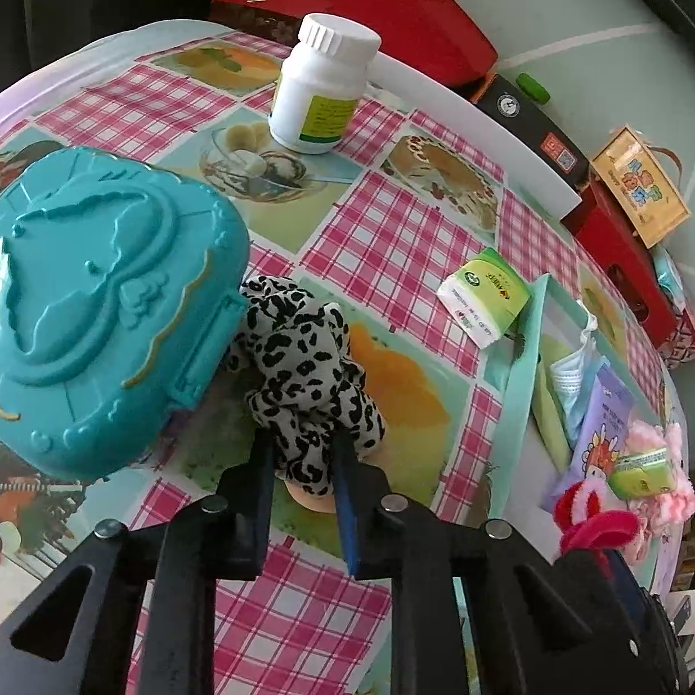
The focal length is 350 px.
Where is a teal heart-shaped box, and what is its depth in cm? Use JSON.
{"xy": [75, 346], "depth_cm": 5.5}
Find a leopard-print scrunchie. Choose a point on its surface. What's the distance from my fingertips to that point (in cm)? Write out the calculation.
Where the fingertips would meet: pixel (298, 440), depth ≈ 13.1 cm
Leopard-print scrunchie: pixel (300, 358), depth ≈ 11.4 cm
Ahead = object depth − fingertip depth = 11.4 − 13.1 = -1.7 cm
Right of the fingertips ≈ 0.1 cm
Down from the fingertips ≈ -3.2 cm
Total distance = √(ahead² + right² + down²) = √((-1.7)² + 0.1² + (-3.2)²) = 3.6 cm
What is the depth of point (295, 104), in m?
0.183
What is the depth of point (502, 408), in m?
0.177
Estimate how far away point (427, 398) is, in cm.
17.0
